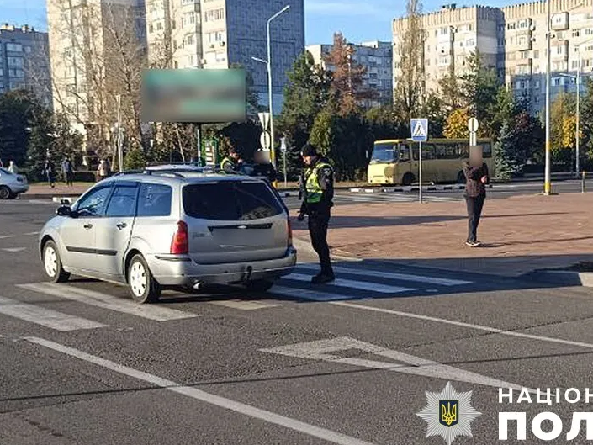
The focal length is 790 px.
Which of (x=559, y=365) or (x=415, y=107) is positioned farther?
(x=415, y=107)

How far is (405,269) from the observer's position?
12907mm

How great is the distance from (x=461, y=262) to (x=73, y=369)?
8.06 meters

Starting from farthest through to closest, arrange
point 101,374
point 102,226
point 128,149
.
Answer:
point 128,149 > point 102,226 > point 101,374

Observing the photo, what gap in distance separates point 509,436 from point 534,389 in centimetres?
106

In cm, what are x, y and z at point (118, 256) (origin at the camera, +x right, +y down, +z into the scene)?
(-231, 45, 1025)

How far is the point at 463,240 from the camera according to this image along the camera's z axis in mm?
16134

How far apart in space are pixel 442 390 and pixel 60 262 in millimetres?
7193

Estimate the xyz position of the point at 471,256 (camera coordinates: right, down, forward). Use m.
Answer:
(3.06, 0.59, 13.94)

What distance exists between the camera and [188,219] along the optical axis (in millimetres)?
9601

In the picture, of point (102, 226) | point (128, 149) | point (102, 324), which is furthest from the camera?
point (128, 149)

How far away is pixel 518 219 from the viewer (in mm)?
20145

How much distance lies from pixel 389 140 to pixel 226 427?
4796 cm

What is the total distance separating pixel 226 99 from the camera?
2272 cm

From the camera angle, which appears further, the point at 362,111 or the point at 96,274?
the point at 362,111

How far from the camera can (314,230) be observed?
11453 millimetres

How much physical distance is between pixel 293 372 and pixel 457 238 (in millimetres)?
10437

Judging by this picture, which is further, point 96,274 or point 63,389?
point 96,274

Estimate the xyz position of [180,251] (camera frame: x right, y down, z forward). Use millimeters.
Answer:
(-1397, 344, 9515)

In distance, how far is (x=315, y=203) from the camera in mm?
11476

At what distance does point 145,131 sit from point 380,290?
43.8 meters

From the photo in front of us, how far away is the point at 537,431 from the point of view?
17.0 feet

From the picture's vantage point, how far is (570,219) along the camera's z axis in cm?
1972
